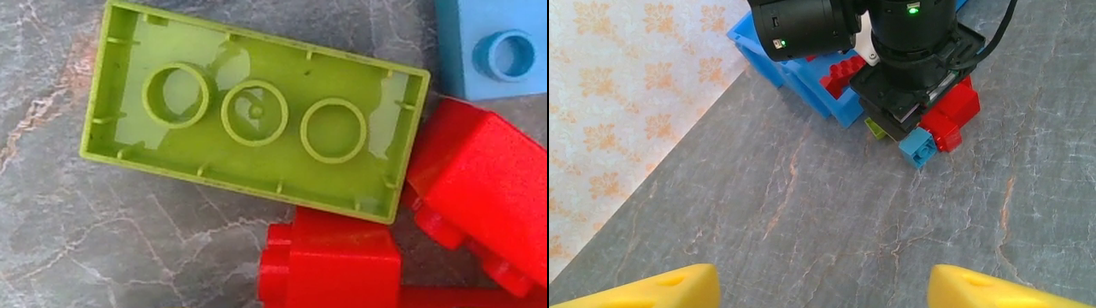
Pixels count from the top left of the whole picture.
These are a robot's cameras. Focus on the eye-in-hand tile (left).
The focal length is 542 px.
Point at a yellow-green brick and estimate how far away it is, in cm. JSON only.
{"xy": [256, 108], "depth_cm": 10.8}
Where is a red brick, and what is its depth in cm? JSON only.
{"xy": [325, 280], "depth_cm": 9.3}
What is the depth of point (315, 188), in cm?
11.0
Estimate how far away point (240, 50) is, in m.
0.11
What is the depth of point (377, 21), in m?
0.12
